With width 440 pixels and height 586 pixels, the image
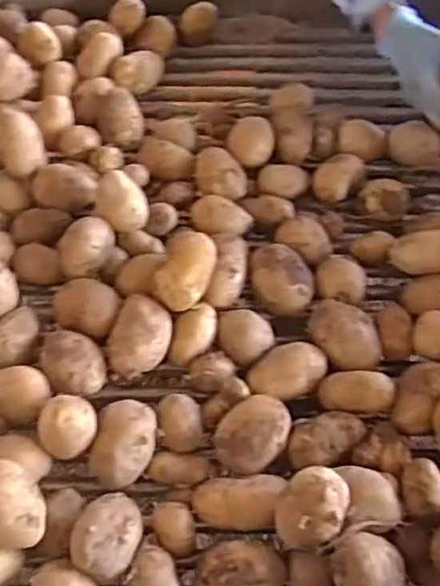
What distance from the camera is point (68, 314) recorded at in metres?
0.673

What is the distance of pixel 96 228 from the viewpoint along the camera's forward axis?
689 mm

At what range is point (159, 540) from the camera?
0.572 meters

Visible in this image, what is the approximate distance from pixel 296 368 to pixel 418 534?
0.608 feet

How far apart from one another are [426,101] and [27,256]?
1.713ft

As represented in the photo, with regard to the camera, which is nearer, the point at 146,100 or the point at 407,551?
the point at 407,551

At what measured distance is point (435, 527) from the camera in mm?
589

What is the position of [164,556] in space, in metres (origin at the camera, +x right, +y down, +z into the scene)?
(-0.050, 0.235, 0.558)

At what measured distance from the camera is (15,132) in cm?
73.4

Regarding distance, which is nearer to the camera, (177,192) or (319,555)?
(319,555)

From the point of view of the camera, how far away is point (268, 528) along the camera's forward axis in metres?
0.579

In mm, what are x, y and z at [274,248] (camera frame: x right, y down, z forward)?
(61, -51, 734)

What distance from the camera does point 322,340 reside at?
68.4 cm

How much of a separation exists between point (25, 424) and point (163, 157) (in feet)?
1.251

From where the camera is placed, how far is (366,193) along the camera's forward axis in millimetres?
814

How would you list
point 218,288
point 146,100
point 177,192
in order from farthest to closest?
1. point 146,100
2. point 177,192
3. point 218,288

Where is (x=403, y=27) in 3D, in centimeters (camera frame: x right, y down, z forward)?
(22.4, -32.8, 80.8)

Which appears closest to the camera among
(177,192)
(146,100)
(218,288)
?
(218,288)

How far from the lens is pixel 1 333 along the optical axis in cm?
64.6

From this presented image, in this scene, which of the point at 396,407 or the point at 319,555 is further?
the point at 396,407

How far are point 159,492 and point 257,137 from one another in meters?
0.458

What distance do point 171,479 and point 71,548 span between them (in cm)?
11.5

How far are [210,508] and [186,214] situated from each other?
35.3cm
